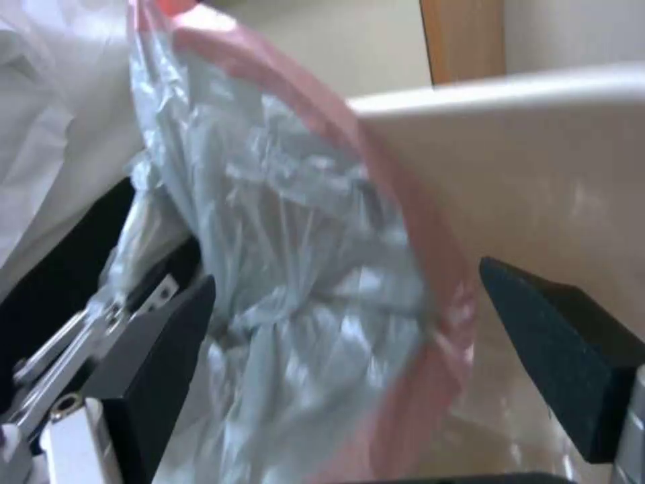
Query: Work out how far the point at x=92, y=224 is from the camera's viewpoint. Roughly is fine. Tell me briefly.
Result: The scene depth at the point at x=92, y=224 is 43 centimeters.
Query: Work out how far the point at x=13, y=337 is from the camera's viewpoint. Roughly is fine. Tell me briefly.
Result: The scene depth at the point at x=13, y=337 is 37 centimeters.
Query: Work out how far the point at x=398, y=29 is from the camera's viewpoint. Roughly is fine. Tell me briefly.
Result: The scene depth at the point at x=398, y=29 is 29 centimeters.
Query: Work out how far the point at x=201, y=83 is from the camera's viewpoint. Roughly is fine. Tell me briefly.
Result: The scene depth at the point at x=201, y=83 is 15 centimeters.
